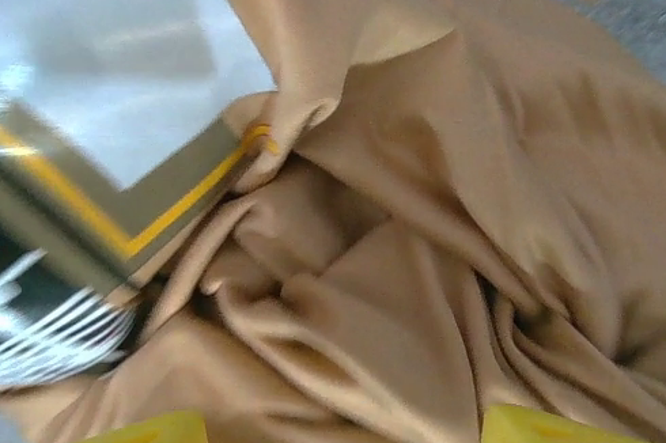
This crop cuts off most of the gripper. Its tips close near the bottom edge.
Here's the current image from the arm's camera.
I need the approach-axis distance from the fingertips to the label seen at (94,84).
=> 0.032 m from the fingertips.
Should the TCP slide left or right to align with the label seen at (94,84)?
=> Left, judging by the image.
